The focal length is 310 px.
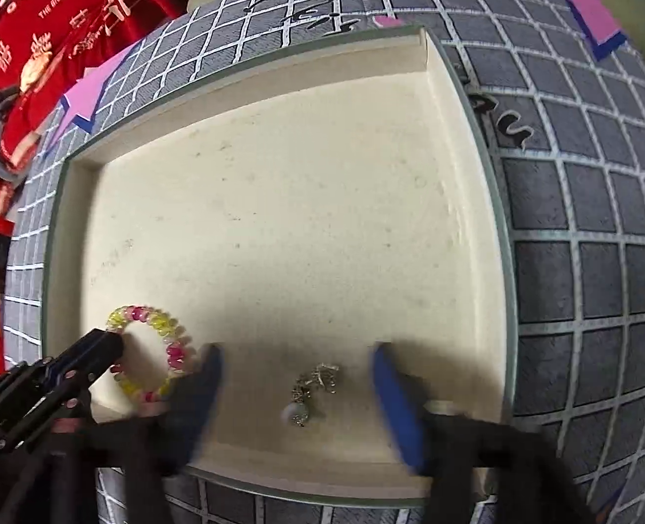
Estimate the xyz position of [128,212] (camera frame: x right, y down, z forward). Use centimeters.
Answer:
(-13.6, -3.7, 18.3)

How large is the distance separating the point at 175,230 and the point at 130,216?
1.99 inches

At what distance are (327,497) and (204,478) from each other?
58 mm

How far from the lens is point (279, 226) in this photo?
0.487 feet

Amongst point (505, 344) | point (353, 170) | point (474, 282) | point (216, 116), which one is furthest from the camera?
point (216, 116)

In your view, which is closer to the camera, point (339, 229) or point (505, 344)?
point (505, 344)

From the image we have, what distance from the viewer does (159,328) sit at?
0.510 feet

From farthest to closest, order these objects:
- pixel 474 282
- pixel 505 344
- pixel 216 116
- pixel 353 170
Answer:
1. pixel 216 116
2. pixel 353 170
3. pixel 474 282
4. pixel 505 344

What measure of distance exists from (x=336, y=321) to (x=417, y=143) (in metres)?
0.095

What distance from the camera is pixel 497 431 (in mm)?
68

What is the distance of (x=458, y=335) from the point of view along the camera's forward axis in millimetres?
120

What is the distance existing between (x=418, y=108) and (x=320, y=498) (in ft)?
0.611

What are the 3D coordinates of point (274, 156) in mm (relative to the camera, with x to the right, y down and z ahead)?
(-25, -57, 157)

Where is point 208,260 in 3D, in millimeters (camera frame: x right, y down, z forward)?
(-61, -1, 156)

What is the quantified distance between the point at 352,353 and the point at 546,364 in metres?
0.094

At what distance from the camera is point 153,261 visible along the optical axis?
0.168 metres

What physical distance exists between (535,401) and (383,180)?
12.9cm

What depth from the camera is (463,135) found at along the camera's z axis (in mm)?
114

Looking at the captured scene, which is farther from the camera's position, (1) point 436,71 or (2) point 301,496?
(1) point 436,71

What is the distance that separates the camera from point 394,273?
0.131 metres

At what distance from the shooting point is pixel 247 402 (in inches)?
5.39

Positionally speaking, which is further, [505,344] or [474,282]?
[474,282]

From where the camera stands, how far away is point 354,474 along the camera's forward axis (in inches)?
4.31
